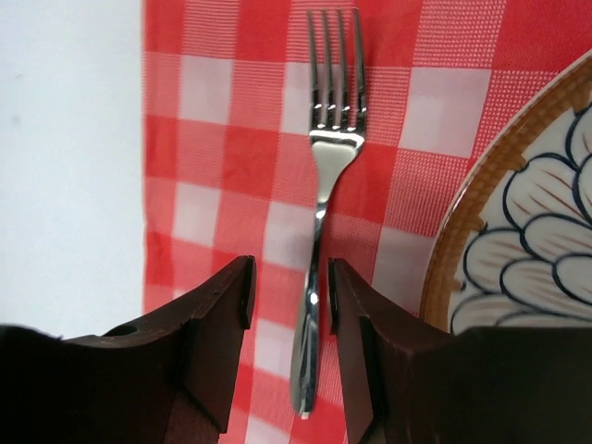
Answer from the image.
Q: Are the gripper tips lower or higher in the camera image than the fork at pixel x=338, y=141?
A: Lower.
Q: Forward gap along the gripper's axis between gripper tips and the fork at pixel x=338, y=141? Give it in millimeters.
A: 44 mm.
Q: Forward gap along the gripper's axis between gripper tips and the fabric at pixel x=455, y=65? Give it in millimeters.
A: 47 mm.
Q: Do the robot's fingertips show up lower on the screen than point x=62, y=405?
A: No.
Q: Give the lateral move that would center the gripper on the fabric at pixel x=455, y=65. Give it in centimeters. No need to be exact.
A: Right: 6 cm.
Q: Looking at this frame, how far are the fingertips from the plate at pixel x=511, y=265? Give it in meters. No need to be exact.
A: 0.08 m.
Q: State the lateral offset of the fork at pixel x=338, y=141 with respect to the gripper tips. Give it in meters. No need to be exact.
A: Right: 0.02 m.
